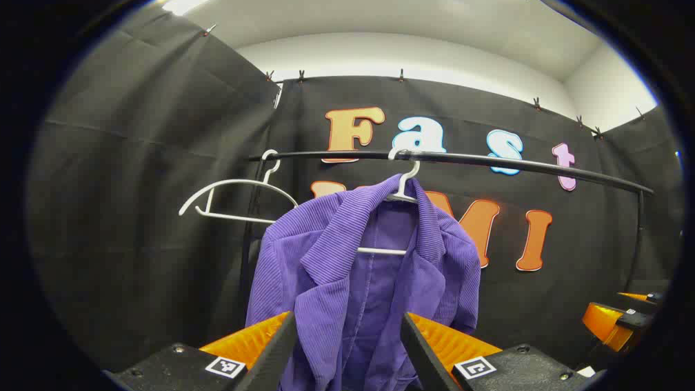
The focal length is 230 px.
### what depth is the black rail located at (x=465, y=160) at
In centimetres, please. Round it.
30 centimetres

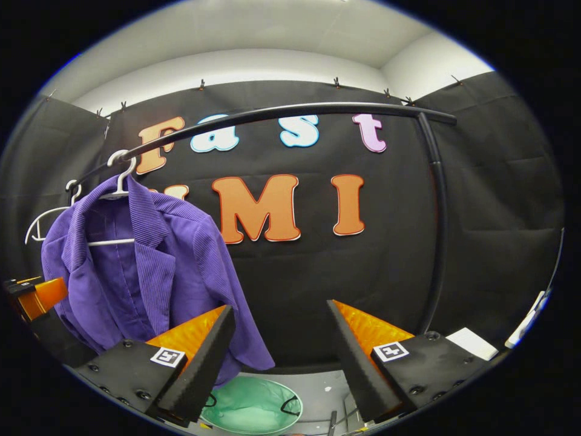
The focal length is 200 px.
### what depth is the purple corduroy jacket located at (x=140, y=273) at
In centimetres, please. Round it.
26 centimetres

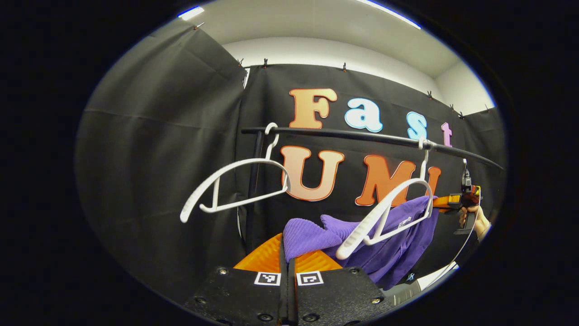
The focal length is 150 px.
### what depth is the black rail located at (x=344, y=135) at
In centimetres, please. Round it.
25 centimetres

